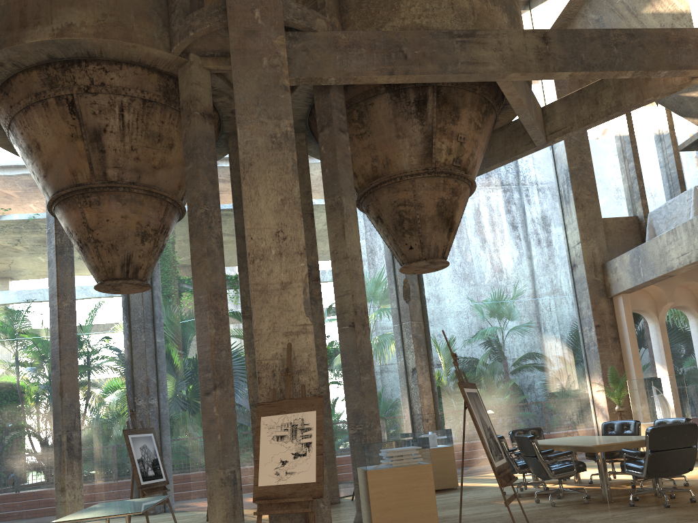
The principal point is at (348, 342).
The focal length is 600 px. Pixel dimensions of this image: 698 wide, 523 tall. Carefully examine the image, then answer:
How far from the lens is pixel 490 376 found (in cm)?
4840

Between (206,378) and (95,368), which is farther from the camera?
(95,368)

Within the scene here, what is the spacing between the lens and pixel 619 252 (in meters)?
12.8

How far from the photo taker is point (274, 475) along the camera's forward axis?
5530 mm

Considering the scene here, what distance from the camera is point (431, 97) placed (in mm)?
8716

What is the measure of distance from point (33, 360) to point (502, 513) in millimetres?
41846

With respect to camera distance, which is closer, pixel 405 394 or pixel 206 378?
pixel 206 378

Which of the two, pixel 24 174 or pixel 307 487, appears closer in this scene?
pixel 307 487

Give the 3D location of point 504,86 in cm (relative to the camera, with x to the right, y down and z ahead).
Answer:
(217, -358, 837)

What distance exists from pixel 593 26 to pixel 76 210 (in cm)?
1101

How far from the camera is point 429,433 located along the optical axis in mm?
40576

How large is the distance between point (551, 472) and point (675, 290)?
756 cm

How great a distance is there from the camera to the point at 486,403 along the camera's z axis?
4783 cm

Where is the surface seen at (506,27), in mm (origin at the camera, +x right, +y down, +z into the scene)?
(2275, -4563, 8674)

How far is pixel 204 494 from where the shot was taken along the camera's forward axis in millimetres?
37329

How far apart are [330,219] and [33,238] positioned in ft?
136

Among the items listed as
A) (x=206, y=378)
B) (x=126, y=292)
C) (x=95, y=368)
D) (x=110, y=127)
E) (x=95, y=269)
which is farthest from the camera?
(x=95, y=368)

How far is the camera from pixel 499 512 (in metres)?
7.30

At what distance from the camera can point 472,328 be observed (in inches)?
2078

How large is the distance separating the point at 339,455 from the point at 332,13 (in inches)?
1507

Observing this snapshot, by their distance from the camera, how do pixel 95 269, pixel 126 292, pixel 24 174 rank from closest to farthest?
1. pixel 95 269
2. pixel 126 292
3. pixel 24 174

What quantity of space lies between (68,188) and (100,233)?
28.7 inches

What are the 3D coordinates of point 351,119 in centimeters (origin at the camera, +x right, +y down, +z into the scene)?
(4, -338, 909)
